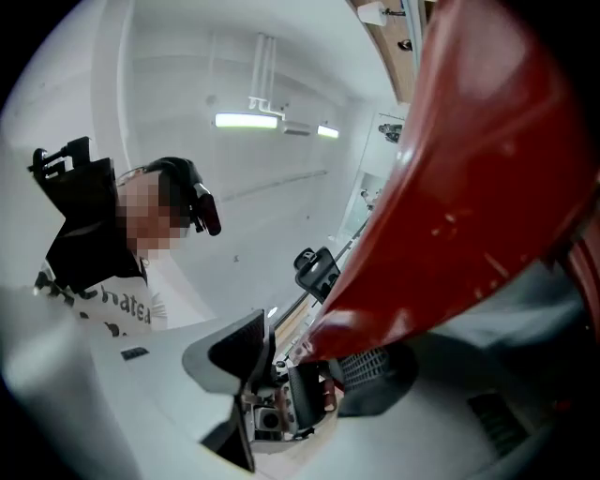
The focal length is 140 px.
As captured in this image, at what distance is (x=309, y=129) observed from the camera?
2.741 m

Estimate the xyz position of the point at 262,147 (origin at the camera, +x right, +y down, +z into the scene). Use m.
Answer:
(-0.789, -2.068, 2.676)

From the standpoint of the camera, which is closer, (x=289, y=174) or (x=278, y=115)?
(x=278, y=115)

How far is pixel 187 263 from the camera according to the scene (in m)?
2.581

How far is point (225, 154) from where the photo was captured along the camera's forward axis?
7.216 ft

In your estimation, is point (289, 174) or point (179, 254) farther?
point (289, 174)

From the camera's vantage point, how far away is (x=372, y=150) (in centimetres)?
385.3

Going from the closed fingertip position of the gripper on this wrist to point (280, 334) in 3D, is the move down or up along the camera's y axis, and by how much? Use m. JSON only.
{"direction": "down", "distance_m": 0.600}

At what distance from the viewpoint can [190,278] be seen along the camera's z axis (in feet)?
9.123

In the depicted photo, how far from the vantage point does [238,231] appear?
3351mm

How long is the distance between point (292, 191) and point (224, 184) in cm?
211.5

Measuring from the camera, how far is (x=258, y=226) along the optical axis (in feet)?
12.427

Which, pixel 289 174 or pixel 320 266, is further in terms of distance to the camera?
pixel 289 174

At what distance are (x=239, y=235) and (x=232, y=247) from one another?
0.341 m

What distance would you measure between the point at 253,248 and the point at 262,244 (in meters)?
0.343

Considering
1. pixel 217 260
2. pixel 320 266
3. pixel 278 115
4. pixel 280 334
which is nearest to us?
pixel 280 334

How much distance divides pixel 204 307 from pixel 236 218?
1.990 m

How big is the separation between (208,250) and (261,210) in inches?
64.17

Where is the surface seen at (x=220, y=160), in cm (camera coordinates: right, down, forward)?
(-142.6, -151.8, 220.1)

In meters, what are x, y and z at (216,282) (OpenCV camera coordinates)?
(-2.209, 1.045, 3.433)

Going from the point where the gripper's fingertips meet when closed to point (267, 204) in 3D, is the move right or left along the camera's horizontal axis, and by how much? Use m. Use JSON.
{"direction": "left", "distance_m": 0.826}

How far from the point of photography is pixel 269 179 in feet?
10.946

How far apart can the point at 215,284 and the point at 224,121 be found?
363.4cm

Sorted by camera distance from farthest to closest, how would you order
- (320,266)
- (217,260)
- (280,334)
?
(217,260) > (320,266) > (280,334)

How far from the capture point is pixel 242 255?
379.7 centimetres

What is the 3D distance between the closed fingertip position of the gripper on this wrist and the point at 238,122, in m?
2.630

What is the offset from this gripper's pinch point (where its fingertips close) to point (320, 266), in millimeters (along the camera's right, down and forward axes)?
(216, 173, 1261)
